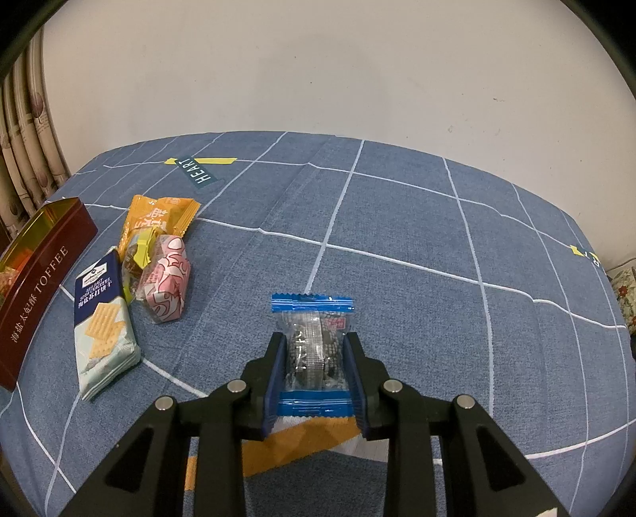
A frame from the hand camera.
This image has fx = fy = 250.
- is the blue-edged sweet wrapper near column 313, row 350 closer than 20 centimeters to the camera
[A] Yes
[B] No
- A
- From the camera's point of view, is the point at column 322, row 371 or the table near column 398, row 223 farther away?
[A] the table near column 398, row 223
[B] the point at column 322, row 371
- A
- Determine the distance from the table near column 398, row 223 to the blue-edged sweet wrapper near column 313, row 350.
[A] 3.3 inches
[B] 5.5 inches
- B
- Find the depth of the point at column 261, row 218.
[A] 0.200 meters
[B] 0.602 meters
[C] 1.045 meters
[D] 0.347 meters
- A
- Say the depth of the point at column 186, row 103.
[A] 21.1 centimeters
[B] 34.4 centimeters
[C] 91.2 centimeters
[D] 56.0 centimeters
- B
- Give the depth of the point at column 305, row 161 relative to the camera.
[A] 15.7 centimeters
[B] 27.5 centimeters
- B
